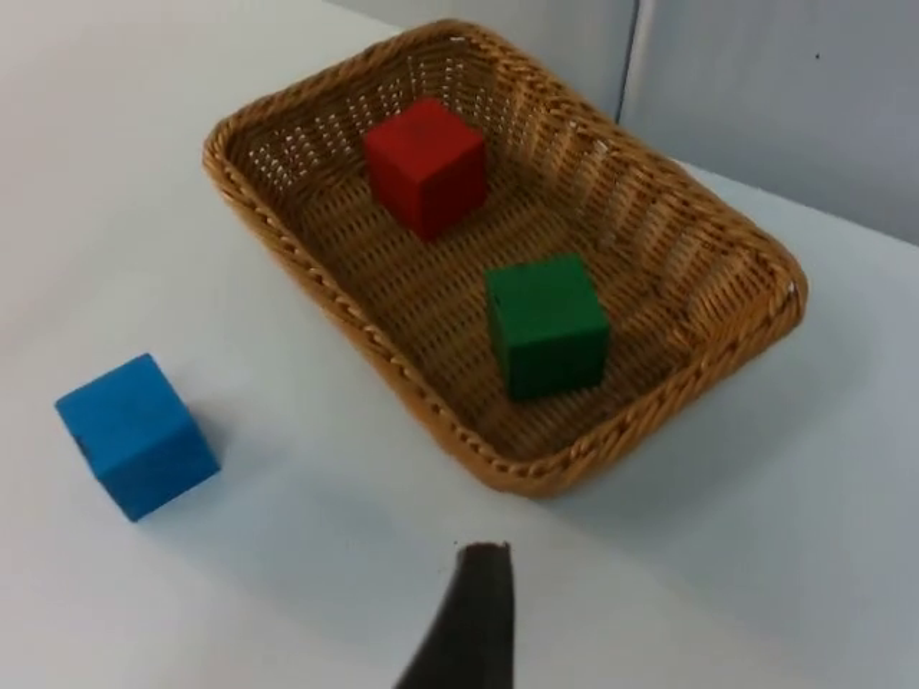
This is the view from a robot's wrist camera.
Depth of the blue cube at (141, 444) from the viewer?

Along the camera's viewing axis, the blue cube at (141, 444) is 39.7 cm out.

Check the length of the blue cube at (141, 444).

The estimate for the length of the blue cube at (141, 444) is 6.7 cm.

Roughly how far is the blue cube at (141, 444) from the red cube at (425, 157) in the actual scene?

Straight-line distance, the blue cube at (141, 444) to the red cube at (425, 157): 21.0 cm.

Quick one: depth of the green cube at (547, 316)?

The range from the camera to the green cube at (547, 316) is 41.3 cm.

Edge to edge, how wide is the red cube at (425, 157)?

Width-wise, the red cube at (425, 157) comes in at 7.4 cm.

